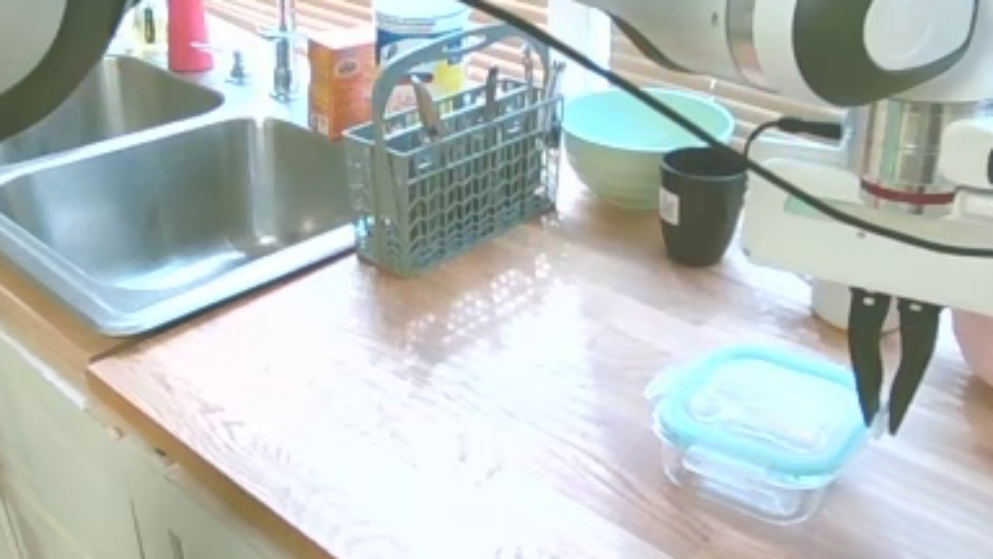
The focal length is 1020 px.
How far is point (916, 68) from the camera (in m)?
0.47
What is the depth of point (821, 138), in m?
0.61
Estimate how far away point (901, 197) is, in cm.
56.3
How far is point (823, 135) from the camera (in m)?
0.60
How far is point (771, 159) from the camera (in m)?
0.62
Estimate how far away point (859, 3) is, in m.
0.45
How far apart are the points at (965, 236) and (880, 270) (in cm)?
5.2
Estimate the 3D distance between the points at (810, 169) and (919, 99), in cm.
8.6
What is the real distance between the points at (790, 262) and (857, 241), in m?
0.05
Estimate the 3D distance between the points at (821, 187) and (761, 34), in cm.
15.5
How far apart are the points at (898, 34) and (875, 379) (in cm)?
24.7
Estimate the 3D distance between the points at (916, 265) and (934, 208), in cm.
3.6
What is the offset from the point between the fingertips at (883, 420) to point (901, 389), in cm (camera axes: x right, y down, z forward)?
0.1, -2.2, -2.7
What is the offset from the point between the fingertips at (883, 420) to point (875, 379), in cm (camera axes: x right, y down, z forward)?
-1.2, -2.8, -1.9
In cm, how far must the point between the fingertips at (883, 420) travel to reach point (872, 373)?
3.9
